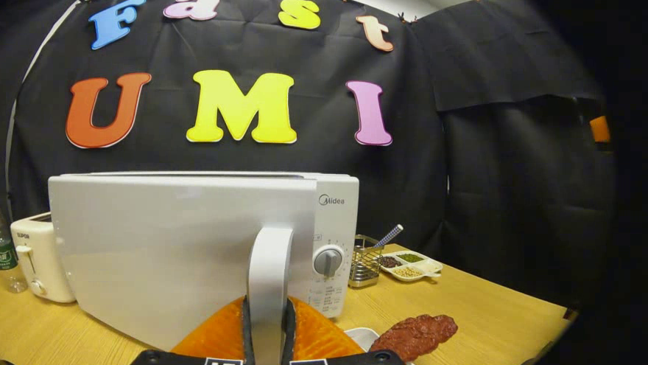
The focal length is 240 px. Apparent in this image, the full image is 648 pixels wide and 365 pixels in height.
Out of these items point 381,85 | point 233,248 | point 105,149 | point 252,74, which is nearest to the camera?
point 233,248

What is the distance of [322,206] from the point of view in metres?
0.257

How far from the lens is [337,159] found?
0.745m

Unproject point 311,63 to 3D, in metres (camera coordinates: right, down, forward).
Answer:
(-0.023, -0.490, 0.755)

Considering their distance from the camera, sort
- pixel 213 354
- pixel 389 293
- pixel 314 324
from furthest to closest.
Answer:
pixel 389 293, pixel 314 324, pixel 213 354

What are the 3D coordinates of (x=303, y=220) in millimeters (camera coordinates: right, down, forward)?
(-11, 24, 127)

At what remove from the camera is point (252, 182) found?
0.122m

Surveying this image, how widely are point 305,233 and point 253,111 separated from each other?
0.629m

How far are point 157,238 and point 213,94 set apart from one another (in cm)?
64.9

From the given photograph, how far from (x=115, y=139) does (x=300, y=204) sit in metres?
0.680

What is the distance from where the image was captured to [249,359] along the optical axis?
6.0 cm

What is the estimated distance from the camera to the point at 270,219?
0.122m

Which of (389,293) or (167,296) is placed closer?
(167,296)

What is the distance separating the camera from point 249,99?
65.5 cm

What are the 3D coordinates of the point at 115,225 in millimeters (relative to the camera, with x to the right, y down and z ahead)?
(-128, 29, 101)

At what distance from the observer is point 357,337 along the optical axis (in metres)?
0.237

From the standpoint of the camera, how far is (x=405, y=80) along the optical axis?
35.86 inches

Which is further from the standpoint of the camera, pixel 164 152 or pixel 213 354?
pixel 164 152

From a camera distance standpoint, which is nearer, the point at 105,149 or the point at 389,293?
the point at 389,293

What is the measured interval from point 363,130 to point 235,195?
719 mm

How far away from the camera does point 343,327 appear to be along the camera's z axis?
0.913 feet

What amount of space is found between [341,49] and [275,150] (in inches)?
22.05

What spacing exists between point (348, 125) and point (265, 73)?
0.337m
